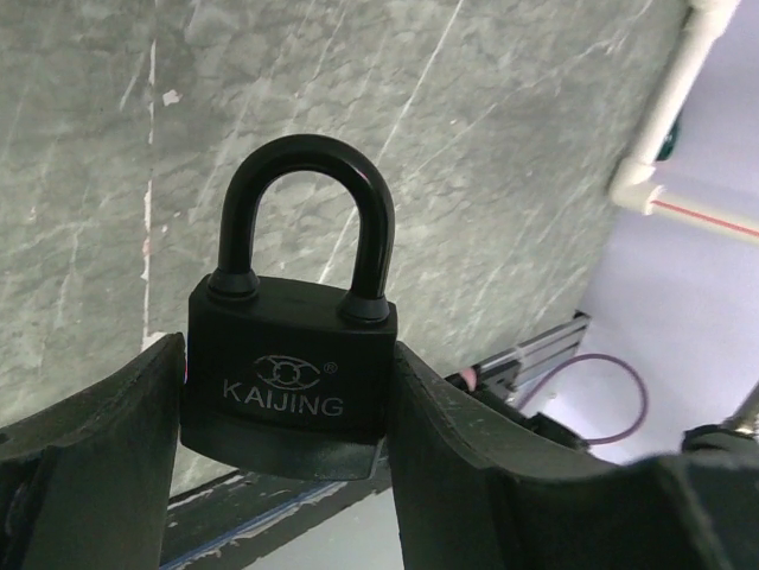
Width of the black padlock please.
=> It's about 5.1 cm across.
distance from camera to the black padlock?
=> 12.1 cm or so.
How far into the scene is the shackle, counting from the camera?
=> 11.4 cm.
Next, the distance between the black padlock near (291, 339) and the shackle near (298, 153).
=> Somewhere around 4.2 cm.
